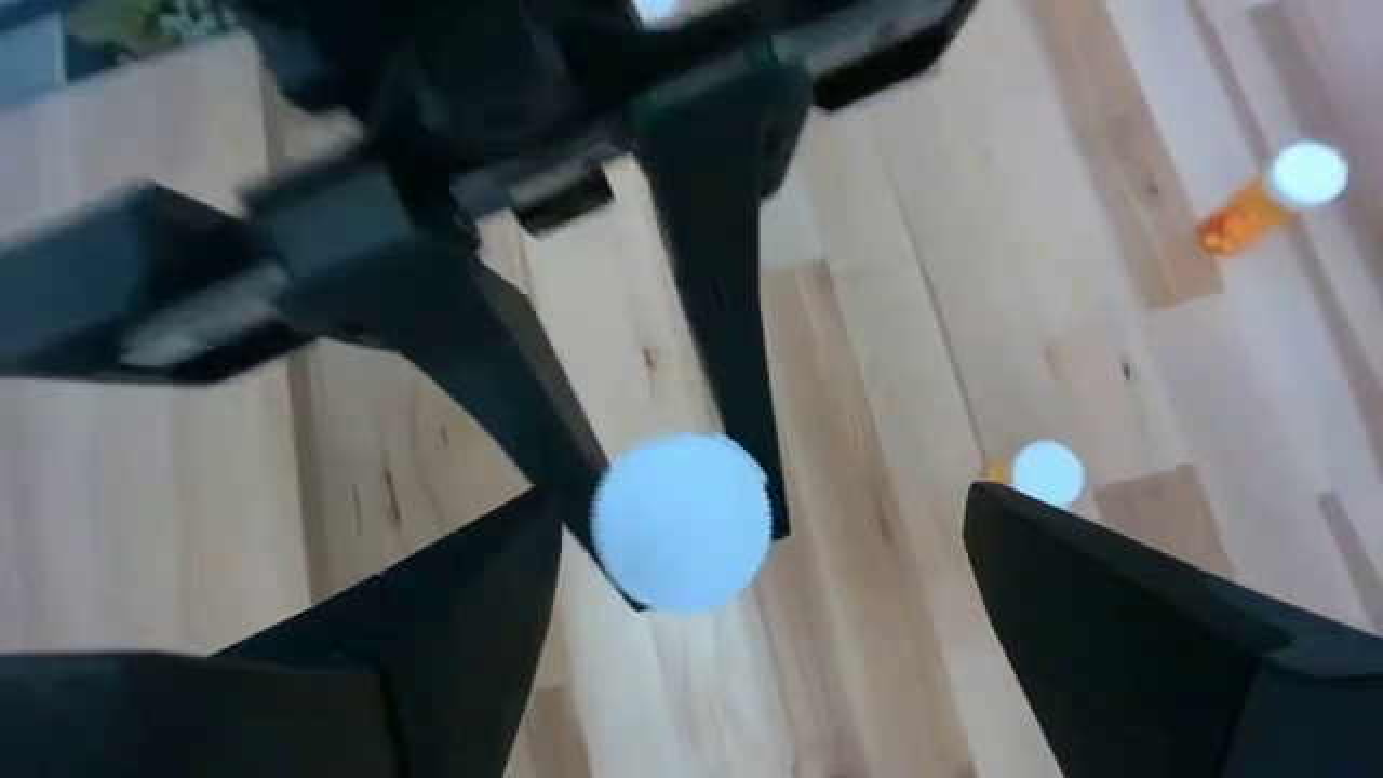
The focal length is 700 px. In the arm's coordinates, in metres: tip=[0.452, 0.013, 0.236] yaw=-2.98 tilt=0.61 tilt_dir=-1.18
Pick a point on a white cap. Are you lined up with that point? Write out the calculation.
White cap: pixel (679, 511)
Going straight down, the gripper lands at: (763, 517)
Gap right in the picture ≈ -0.011 m
Gap up in the picture ≈ 0.001 m
Picture right, in the arm's axes = (cos(yaw), sin(yaw)) = (cos(-2.98), sin(-2.98)) = (-0.987, -0.161)
Picture up, in the arm's axes = (-sin(yaw), cos(yaw)) = (0.161, -0.987)
Move = gap right × picture right + gap up × picture up = -0.011 × (-0.987, -0.161) + 0.001 × (0.161, -0.987) = (0.011, 0.001) m
Goal = tip + move = (0.452, 0.013) + (0.011, 0.001) = (0.463, 0.014) m
Distance to move = √(0.011² + 0.001²) = 0.011 m
Lined up (within 0.02 m)? 0.011 < 0.02, so yes
